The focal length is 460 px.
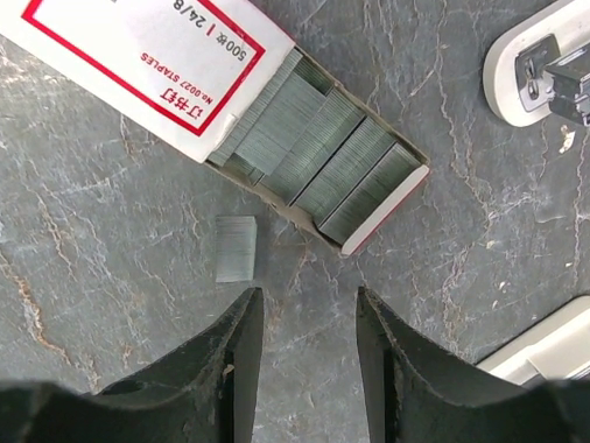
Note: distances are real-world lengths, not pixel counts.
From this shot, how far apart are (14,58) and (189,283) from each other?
79mm

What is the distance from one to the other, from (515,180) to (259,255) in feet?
0.32

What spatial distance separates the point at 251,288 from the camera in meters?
0.15

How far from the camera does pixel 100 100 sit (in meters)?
0.12

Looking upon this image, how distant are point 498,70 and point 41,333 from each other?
16.3 cm

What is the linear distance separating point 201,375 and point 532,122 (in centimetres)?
12.4

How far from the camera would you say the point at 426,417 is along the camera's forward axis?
0.196 ft

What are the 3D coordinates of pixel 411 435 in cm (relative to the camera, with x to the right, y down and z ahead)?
(1.8, 3.3, 6.9)

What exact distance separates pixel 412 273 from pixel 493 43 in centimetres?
8.4

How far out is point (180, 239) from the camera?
0.14 metres

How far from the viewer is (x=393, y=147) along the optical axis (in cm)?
13.5

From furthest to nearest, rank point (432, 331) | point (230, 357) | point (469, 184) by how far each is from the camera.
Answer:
point (432, 331), point (469, 184), point (230, 357)

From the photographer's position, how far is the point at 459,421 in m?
0.05

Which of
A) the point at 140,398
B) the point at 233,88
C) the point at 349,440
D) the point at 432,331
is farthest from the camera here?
the point at 349,440

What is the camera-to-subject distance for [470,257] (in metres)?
0.18

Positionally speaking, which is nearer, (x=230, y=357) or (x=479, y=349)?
(x=230, y=357)

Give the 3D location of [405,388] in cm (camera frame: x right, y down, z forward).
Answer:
(1.8, 2.8, 7.4)

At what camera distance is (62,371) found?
159 millimetres

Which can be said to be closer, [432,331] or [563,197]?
[563,197]

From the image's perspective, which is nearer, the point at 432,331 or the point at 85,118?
the point at 85,118

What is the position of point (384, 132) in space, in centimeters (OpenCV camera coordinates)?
(2.7, -2.6, 13.5)

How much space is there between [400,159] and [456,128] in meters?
0.03

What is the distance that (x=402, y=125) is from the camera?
0.14 meters
